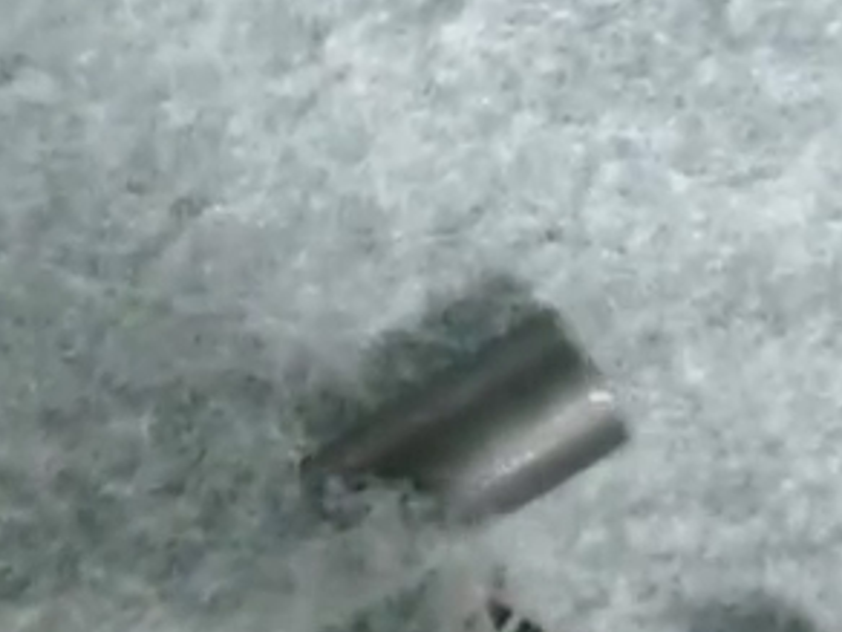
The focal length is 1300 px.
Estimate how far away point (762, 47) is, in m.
0.151
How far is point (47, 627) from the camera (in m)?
0.155
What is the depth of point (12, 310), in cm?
15.6
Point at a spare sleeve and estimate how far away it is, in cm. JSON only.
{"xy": [485, 417], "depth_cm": 13.8}
